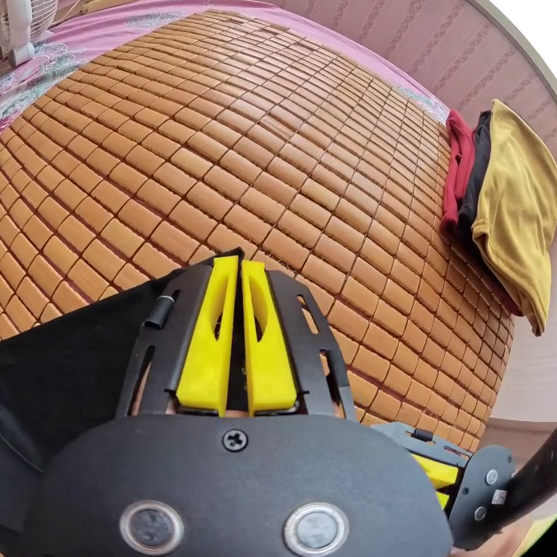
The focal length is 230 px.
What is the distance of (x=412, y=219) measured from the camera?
9.03 inches

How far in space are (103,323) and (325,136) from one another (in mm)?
277

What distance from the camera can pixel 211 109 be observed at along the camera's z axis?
7.69 inches

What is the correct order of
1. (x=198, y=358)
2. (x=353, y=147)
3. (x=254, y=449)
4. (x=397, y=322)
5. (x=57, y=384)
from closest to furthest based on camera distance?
(x=254, y=449)
(x=198, y=358)
(x=57, y=384)
(x=397, y=322)
(x=353, y=147)

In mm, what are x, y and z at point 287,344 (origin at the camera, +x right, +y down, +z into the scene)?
(3, 23, 81)

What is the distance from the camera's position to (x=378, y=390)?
6.94 inches

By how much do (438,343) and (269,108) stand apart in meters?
0.308

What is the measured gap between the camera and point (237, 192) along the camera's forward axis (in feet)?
0.594

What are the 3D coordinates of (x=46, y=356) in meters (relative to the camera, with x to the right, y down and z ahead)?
(-0.170, 0.065, 0.112)

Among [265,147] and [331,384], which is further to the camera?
[265,147]

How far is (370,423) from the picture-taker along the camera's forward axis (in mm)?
172

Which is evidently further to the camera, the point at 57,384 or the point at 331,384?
the point at 57,384

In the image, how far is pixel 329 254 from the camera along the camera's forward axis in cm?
19.0

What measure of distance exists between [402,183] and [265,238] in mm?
188

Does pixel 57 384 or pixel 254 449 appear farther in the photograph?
pixel 57 384

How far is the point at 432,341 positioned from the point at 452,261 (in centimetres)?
10.2

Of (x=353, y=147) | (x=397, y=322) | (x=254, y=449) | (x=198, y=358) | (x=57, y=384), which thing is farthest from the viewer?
(x=353, y=147)

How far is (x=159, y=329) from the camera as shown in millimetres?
75

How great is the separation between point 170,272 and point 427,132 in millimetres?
439

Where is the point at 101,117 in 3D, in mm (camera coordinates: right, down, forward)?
(-185, -172, 160)

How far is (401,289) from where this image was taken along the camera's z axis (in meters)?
0.204

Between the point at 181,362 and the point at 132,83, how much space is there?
0.320 metres

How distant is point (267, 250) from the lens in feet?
0.579
